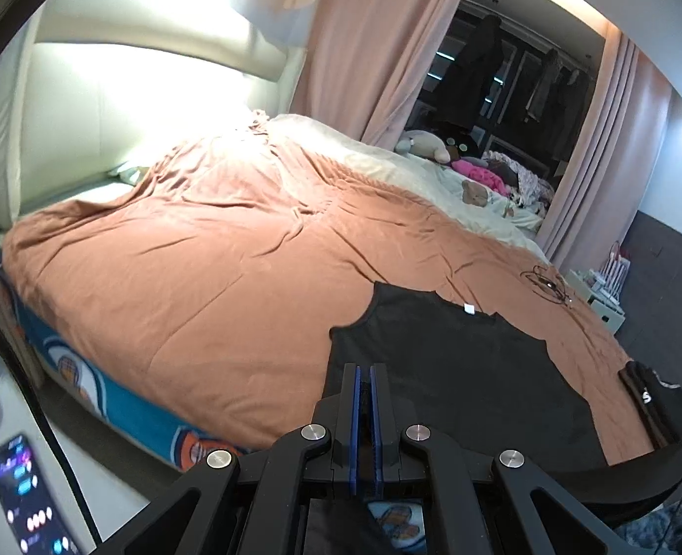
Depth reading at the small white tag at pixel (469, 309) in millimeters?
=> 576
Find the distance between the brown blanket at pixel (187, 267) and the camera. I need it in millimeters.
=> 431
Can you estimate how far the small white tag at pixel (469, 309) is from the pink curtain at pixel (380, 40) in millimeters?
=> 1642
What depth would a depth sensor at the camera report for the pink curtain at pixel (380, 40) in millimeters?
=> 1345
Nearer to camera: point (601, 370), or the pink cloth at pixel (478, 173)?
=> point (601, 370)
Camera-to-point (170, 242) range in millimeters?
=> 469
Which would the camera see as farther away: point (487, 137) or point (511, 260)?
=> point (487, 137)
